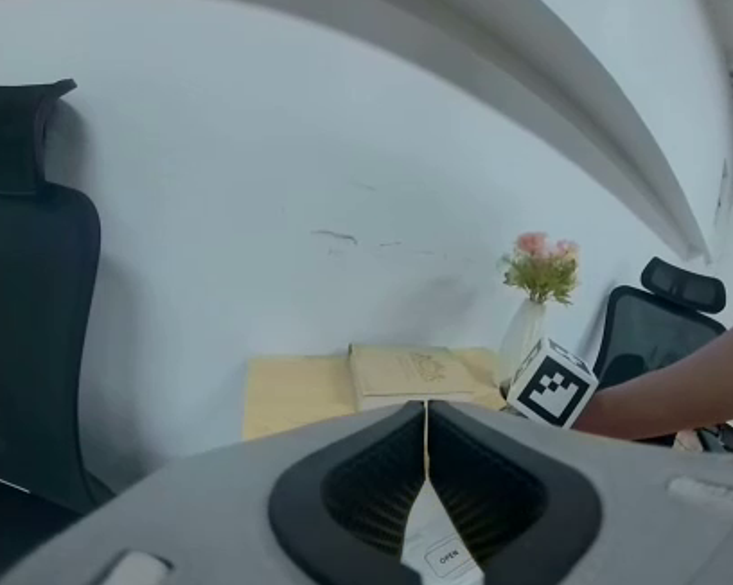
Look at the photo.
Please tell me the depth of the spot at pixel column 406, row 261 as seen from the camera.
~554 mm
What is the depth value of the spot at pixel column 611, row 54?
~300 mm
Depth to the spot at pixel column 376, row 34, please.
~363 mm
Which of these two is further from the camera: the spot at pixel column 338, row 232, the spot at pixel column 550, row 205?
The spot at pixel column 550, row 205
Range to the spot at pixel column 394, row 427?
~85 mm
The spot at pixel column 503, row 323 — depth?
~718 mm
